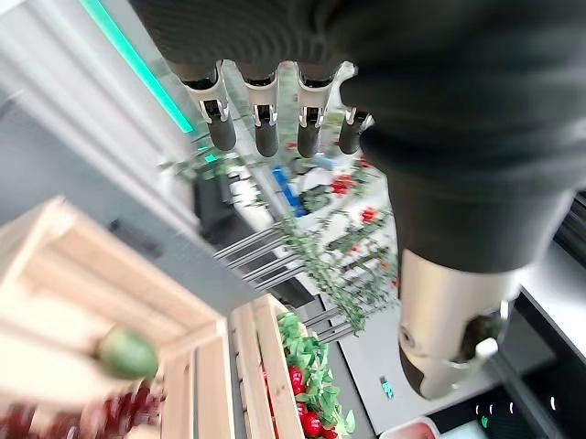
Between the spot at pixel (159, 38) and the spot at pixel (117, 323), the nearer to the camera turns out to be the spot at pixel (159, 38).
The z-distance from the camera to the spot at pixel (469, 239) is 0.068 m.
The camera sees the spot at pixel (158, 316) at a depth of 0.445 m.
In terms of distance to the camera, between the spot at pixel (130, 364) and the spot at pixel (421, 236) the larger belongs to the spot at pixel (130, 364).
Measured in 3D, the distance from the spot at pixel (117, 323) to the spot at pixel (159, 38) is 0.433 m.
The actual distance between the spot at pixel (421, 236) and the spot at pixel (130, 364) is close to 0.412 m.
